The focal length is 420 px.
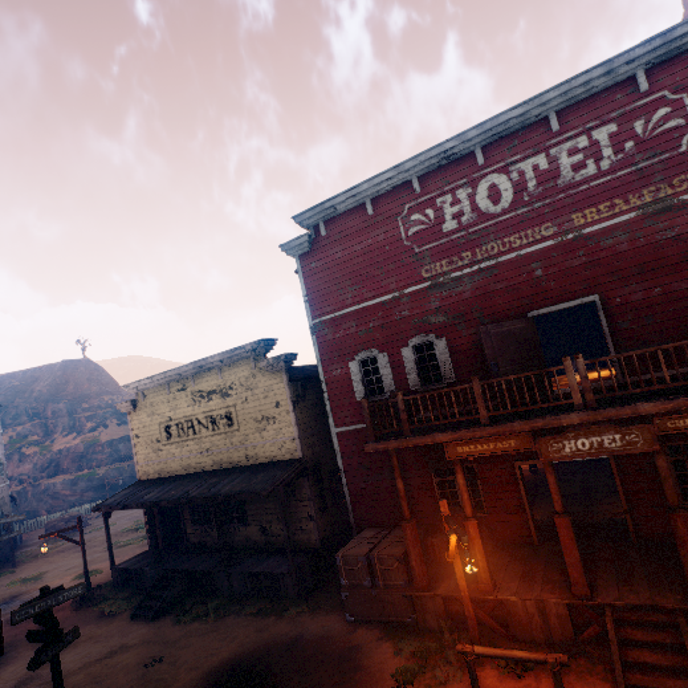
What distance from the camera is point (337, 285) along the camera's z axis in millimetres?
15067

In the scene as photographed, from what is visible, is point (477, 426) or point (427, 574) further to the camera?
point (427, 574)

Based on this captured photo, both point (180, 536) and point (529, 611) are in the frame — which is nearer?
point (529, 611)

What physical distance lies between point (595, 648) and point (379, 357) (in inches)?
351

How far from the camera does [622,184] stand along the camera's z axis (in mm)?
10974

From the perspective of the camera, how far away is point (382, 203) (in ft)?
46.7

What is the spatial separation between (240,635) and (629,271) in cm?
1460

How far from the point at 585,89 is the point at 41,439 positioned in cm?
6284

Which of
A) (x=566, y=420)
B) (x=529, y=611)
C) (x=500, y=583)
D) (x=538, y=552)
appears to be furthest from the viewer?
(x=538, y=552)

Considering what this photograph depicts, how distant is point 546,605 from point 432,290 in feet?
28.1

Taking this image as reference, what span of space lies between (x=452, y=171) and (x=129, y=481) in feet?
151

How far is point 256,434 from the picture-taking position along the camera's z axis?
55.0 ft

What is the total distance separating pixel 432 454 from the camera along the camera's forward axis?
1335cm

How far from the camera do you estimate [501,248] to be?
40.6ft

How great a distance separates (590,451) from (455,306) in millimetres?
5811

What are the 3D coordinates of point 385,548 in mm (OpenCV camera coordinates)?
(1145, 5676, 11727)

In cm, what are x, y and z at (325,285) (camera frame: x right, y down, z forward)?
(-67, -210, 1531)

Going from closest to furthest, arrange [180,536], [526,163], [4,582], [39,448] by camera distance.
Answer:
[526,163]
[180,536]
[4,582]
[39,448]

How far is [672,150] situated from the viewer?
34.4ft

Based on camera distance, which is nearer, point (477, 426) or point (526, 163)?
point (477, 426)

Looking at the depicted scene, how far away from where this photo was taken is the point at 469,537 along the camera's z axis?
1006 centimetres

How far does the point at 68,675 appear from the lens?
39.0 feet

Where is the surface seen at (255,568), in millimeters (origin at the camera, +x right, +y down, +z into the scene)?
(-3072, 7755, 14497)
